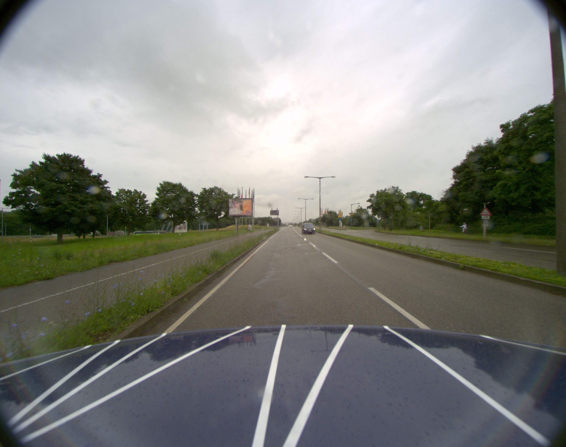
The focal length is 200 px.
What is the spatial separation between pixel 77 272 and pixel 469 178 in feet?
121

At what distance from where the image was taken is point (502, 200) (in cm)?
2185

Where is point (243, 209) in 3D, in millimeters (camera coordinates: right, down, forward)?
(-6137, -2396, 30250)

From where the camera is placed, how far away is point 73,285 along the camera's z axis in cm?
531

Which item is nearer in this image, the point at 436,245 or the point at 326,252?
the point at 326,252

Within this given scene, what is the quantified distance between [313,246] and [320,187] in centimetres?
2366

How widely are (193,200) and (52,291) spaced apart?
52.4m

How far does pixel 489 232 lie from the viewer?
2413cm

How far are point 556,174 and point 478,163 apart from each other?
93.7 feet

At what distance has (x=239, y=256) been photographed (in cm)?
996

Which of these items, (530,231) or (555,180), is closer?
(555,180)

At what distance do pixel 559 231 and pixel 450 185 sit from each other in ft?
109

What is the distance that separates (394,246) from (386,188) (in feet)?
109

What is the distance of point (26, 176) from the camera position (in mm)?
28482

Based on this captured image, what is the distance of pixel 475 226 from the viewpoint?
1059 inches

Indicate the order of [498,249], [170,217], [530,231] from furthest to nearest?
[170,217], [530,231], [498,249]

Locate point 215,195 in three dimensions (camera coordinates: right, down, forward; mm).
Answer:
(-18363, -8267, 53546)

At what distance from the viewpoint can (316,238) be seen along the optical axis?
69.9 ft

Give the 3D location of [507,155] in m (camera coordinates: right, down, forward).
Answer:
(18.66, -5.87, 16.58)

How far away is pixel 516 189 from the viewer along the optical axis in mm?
17861

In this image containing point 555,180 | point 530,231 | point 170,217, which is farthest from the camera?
point 170,217

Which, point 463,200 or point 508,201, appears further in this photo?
point 463,200

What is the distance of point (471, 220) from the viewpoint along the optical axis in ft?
100
